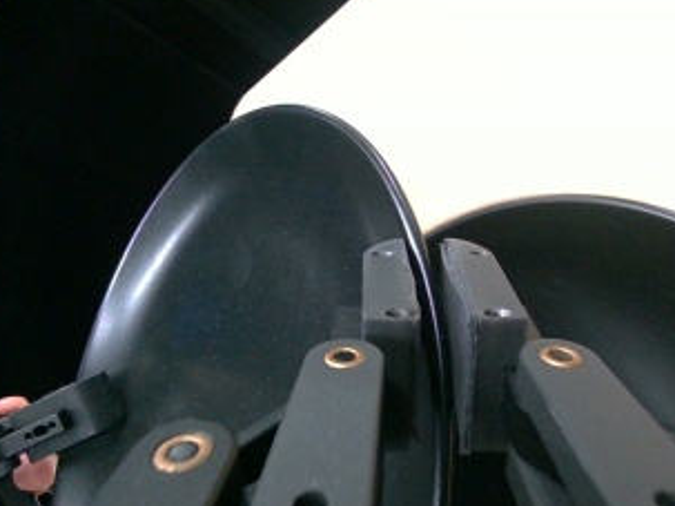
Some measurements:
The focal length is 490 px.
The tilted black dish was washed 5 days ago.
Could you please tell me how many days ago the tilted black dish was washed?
5 days ago
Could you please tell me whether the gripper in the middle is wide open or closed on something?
Closed on a dish's rim
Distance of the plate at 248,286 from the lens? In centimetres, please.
About 20.5 centimeters
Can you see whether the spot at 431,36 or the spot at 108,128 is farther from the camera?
The spot at 108,128
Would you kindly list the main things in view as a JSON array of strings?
["tilted black dish", "second black dish", "gripper fingers", "white surface"]
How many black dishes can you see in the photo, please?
There are two black dishes.
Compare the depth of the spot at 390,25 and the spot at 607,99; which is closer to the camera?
The spot at 607,99
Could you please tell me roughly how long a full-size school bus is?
A full-size school bus is roughly 12 metres long.
